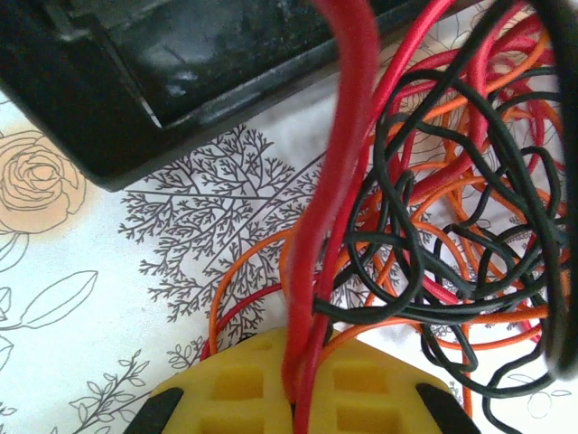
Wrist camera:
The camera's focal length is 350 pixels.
nearer the camera? the spot at pixel column 135, row 149 or the spot at pixel column 217, row 323
Answer:
the spot at pixel column 135, row 149
Quick one: depth of the spot at pixel column 248, row 231 in cm?
Answer:
9.6 cm
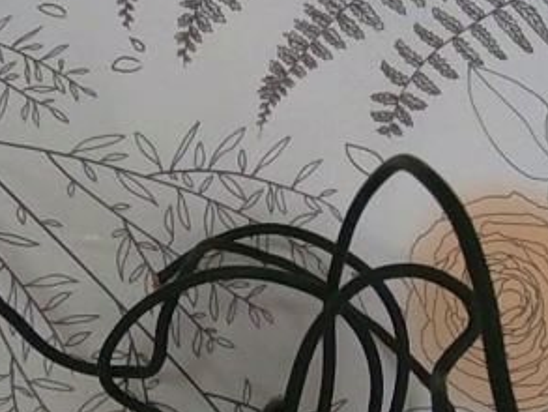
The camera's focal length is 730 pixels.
Quick one: depth of the spot at pixel column 92, row 44 in cm?
Answer:
13.3 cm
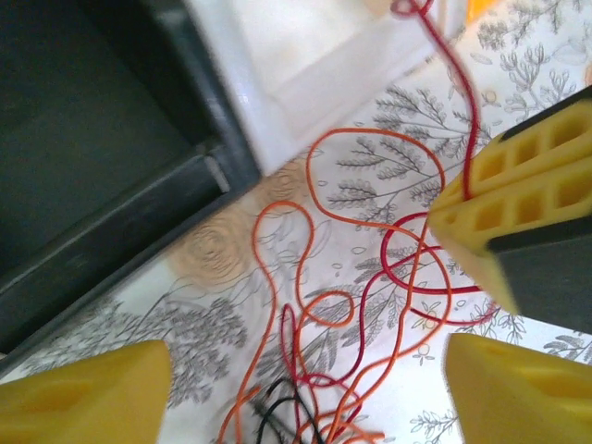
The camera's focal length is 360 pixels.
Quick one: depth of the spot at pixel column 107, row 121 in cm?
Answer:
15.5 cm
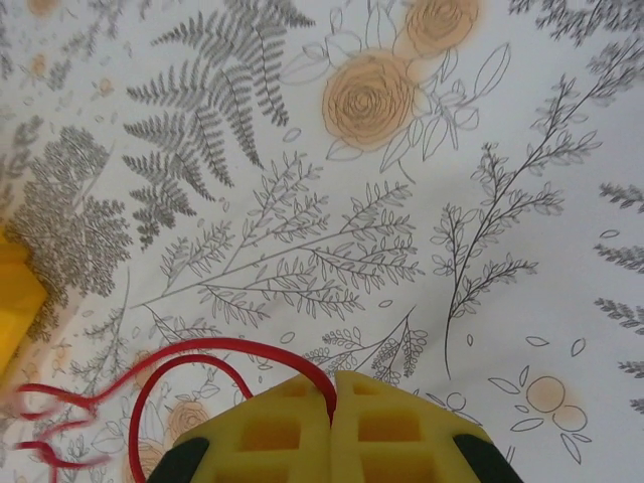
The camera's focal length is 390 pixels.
Quick one: depth of the spot at pixel column 438, row 435 in cm?
Answer:
6.3 cm
